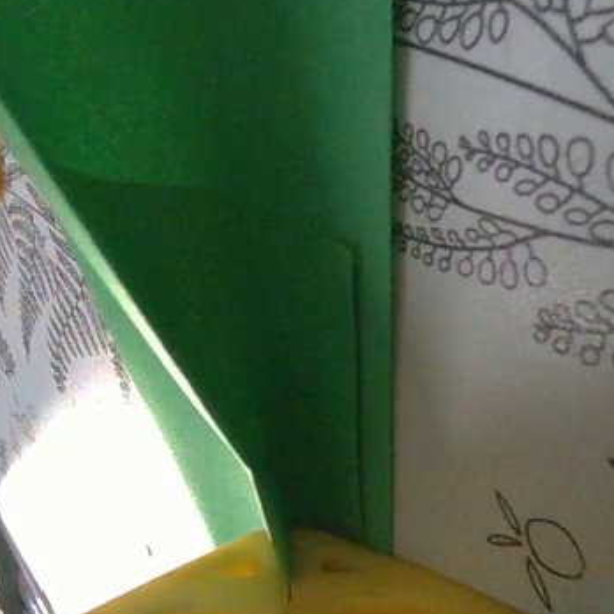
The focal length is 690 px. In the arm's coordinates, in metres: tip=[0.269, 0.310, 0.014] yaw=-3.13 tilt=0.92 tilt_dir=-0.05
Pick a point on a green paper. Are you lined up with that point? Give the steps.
Green paper: at (172, 44)
Going straight down, the gripper lands at: (313, 549)
Gap right in the image ≈ -0.009 m
Gap up in the image ≈ 0.066 m
Image right, in the arm's axes = (cos(yaw), sin(yaw)) = (cos(-3.13), sin(-3.13)) = (-1.000, -0.012)
Image up, in the arm's axes = (-sin(yaw), cos(yaw)) = (0.012, -1.000)
Move = gap right × image right + gap up × image up = -0.009 × (-1.000, -0.012) + 0.066 × (0.012, -1.000) = (0.010, -0.066) m
Target = tip + move = (0.269, 0.310) + (0.010, -0.066) = (0.279, 0.244) m
Length of the move = √(0.010² + (-0.066)²) = 0.067 m
Lined up (within 0.02 m)? 0.067 ≥ 0.02, so no
